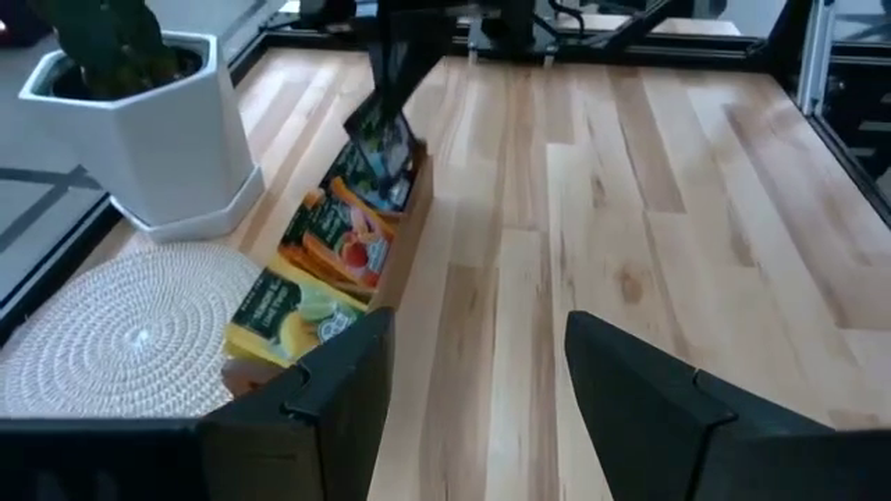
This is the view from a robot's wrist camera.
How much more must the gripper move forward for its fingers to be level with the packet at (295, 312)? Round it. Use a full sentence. The fingertips would draw level with the packet at (295, 312) after a forward move of 6 inches.
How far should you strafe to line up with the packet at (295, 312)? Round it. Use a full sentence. Seen from the wrist camera, the packet at (295, 312) is offset from the fingertips by 4 inches left.
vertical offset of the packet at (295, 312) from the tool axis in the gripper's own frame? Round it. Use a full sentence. The TCP, moving up or down in the gripper's frame to center on the packet at (295, 312), needs to go 3 inches down.
